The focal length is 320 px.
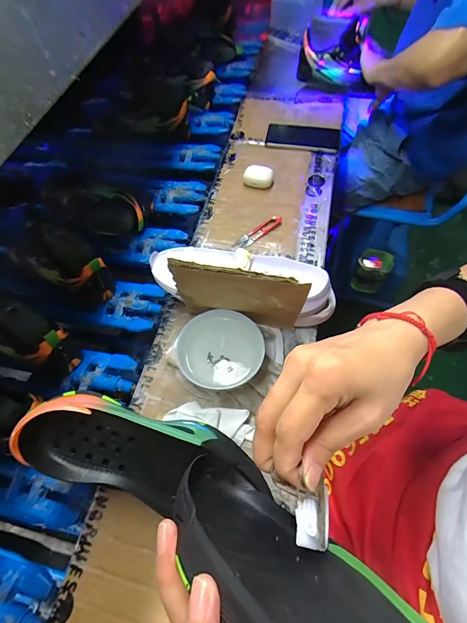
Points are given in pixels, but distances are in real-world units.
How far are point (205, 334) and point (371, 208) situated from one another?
68.2cm

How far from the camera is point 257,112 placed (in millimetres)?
774

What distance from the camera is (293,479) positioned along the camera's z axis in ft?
0.64

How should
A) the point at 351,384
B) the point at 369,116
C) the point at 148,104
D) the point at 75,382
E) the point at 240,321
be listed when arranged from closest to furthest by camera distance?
1. the point at 351,384
2. the point at 240,321
3. the point at 75,382
4. the point at 148,104
5. the point at 369,116

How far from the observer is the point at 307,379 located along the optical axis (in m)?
0.20

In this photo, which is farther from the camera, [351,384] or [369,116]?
[369,116]

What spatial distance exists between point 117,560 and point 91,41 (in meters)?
0.54

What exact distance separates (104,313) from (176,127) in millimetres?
502

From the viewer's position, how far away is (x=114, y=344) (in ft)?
2.40

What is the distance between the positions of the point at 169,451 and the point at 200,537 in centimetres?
17.6

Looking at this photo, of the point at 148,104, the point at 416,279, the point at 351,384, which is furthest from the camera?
the point at 416,279

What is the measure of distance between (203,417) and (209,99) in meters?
0.87

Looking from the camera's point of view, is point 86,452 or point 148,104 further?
point 148,104

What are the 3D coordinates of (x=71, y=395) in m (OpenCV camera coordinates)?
(-0.161, 0.084, 0.323)

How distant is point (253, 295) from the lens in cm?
37.4

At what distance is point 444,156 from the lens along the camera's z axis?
815 mm

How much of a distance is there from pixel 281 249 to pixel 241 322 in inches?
7.56

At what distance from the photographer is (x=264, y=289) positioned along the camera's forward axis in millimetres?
353

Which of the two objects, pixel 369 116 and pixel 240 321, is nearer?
pixel 240 321

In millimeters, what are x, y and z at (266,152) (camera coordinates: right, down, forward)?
(72, -343, 700)

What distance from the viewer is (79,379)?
0.50 m

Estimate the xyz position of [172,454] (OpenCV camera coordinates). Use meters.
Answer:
(-0.062, 0.146, 0.330)

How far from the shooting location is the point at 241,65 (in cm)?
96.7
